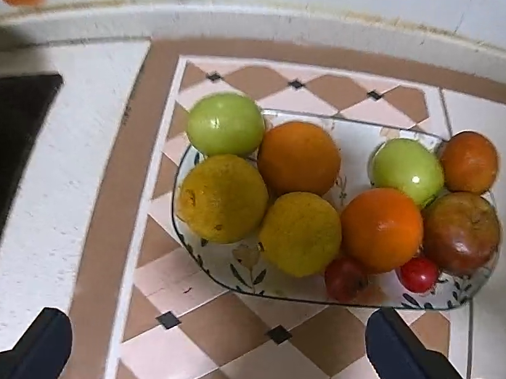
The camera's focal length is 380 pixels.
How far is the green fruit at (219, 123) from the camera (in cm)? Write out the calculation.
Real span ≈ 5.6 cm
Opposite edges: (187, 123), (264, 124)
Span in pixels = √((264 - 187)² + (124 - 123)²) = 77 px
Distance from the camera = focal length · real span / span in pixels = 380 · 5.6 / 77 = 27.6 cm
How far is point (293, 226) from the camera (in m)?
0.235
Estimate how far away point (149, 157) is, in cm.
33.3
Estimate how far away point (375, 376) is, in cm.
24.5
